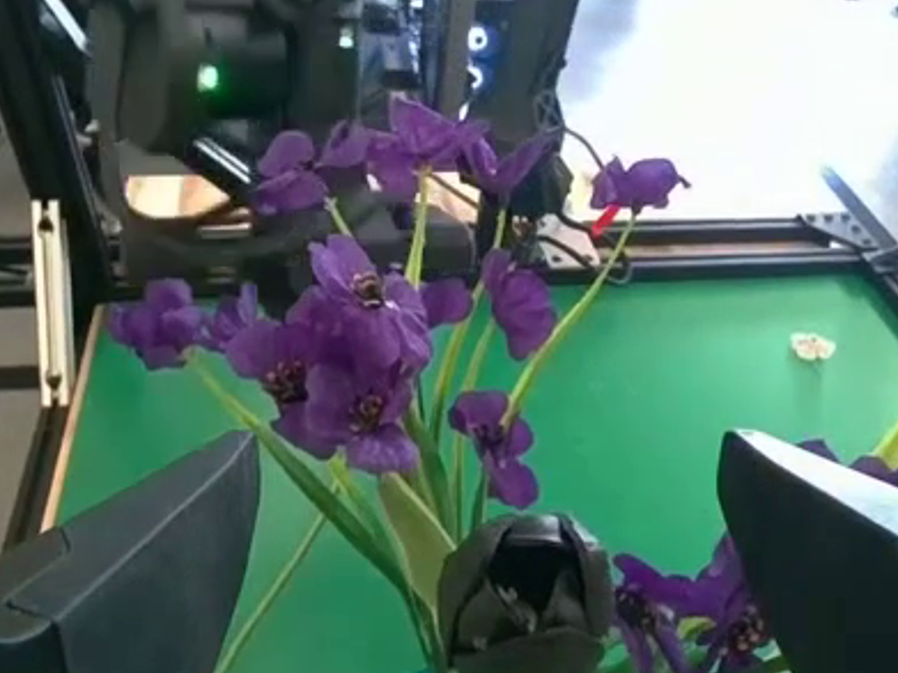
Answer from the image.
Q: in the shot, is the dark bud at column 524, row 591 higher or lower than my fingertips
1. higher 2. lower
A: 2.
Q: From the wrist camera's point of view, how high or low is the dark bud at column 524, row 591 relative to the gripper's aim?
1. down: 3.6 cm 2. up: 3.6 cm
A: 1.
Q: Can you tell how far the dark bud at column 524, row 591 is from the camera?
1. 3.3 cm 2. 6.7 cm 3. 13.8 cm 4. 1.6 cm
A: 3.
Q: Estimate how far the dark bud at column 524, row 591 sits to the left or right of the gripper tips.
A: Right: 0.6 cm.
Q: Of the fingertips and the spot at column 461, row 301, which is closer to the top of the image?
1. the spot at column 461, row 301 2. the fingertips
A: 1.
